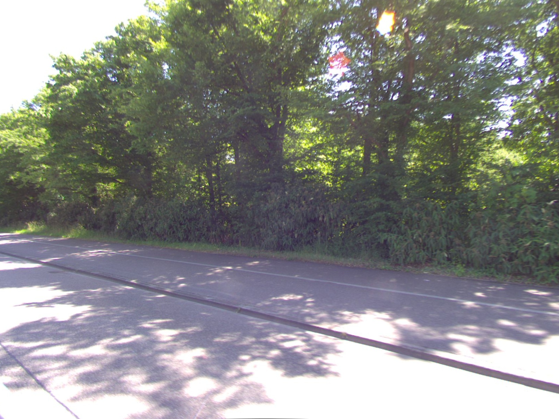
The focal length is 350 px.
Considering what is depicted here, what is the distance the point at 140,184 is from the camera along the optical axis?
21195mm

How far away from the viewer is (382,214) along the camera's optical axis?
10255 mm

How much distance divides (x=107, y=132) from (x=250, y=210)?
575 inches

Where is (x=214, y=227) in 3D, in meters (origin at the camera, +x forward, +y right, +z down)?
(16.84, -3.15, 0.83)

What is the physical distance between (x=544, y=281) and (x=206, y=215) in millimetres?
13213

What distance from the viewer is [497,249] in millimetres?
8150

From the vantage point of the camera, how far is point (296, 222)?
11.7 metres

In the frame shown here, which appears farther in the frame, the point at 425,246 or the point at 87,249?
the point at 87,249

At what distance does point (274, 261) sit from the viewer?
10.1 metres

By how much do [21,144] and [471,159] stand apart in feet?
109

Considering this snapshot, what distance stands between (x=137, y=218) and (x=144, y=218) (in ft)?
1.17

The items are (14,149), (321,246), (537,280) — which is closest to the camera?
(537,280)

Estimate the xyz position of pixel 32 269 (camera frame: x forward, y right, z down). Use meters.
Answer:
(10.51, -7.65, 1.79)

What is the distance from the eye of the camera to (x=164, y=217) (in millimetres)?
16612

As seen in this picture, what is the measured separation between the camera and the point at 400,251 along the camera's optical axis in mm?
9121

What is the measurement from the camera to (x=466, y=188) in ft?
34.9

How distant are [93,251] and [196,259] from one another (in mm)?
5788

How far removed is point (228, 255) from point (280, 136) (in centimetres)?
517

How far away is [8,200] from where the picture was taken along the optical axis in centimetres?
4163

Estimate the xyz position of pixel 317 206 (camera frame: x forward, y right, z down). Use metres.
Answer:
(11.63, 1.26, -0.11)

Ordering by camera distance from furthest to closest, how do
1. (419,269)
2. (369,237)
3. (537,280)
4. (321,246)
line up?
(321,246) → (369,237) → (419,269) → (537,280)

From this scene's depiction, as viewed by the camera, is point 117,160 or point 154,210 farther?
point 117,160

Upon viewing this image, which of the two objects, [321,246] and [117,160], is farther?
[117,160]
